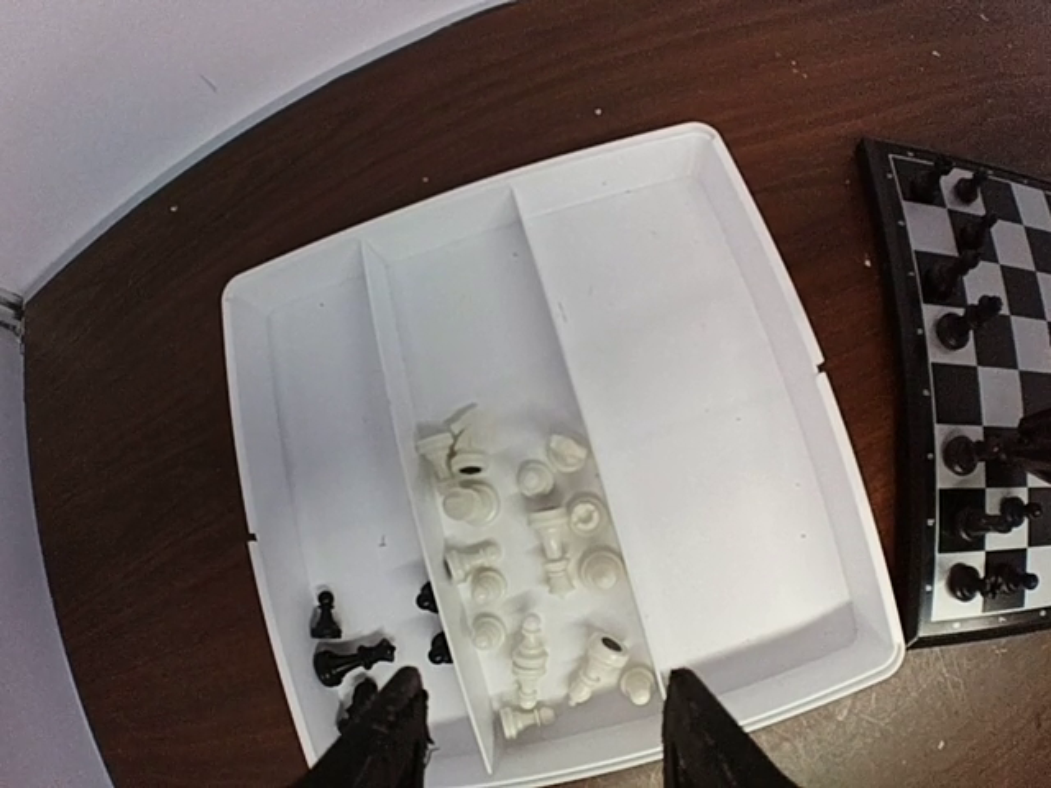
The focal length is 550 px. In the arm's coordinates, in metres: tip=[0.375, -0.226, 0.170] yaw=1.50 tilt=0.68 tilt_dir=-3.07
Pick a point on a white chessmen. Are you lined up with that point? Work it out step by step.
White chessmen: at (608, 657)
Spot straight below the gripper: (585, 609)
Error right in the picture ≈ 0.010 m
Error up in the picture ≈ -0.020 m
Picture right, in the arm's axes = (cos(yaw), sin(yaw)) = (cos(1.50), sin(1.50)) = (0.071, 0.997)
Picture up, in the arm's axes = (-sin(yaw), cos(yaw)) = (-0.997, 0.071)
Move = error right × picture right + error up × picture up = 0.010 × (0.071, 0.997) + (-0.020) × (-0.997, 0.071) = (0.021, 0.009) m
Target = tip + move = (0.375, -0.226) + (0.021, 0.009) = (0.396, -0.217) m
Length of the move = √(0.021² + 0.009²) = 0.023 m
Lined up (within 0.02 m)? 0.023 ≥ 0.02, so no
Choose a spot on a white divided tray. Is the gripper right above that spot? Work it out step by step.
White divided tray: at (600, 294)
Spot straight below the gripper: (585, 609)
Error right in the picture ≈ 0.009 m
Error up in the picture ≈ 0.151 m
Picture right, in the arm's axes = (cos(yaw), sin(yaw)) = (cos(1.50), sin(1.50)) = (0.071, 0.997)
Picture up, in the arm's axes = (-sin(yaw), cos(yaw)) = (-0.997, 0.071)
Move = error right × picture right + error up × picture up = 0.009 × (0.071, 0.997) + 0.151 × (-0.997, 0.071) = (-0.150, 0.020) m
Target = tip + move = (0.375, -0.226) + (-0.150, 0.020) = (0.225, -0.206) m
Length of the move = √((-0.150)² + 0.020²) = 0.151 m
Lined up (within 0.02 m)? 0.151 ≥ 0.02, so no
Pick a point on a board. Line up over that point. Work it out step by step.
Board: at (972, 393)
Spot straight below the gripper: (585, 609)
Error right in the picture ≈ 0.204 m
Error up in the picture ≈ 0.093 m
Picture right, in the arm's axes = (cos(yaw), sin(yaw)) = (cos(1.50), sin(1.50)) = (0.071, 0.997)
Picture up, in the arm's axes = (-sin(yaw), cos(yaw)) = (-0.997, 0.071)
Move = error right × picture right + error up × picture up = 0.204 × (0.071, 0.997) + 0.093 × (-0.997, 0.071) = (-0.078, 0.210) m
Target = tip + move = (0.375, -0.226) + (-0.078, 0.210) = (0.297, -0.016) m
Length of the move = √((-0.078)² + 0.210²) = 0.224 m
Lined up already (within 0.02 m)? 0.224 ≥ 0.02, so no
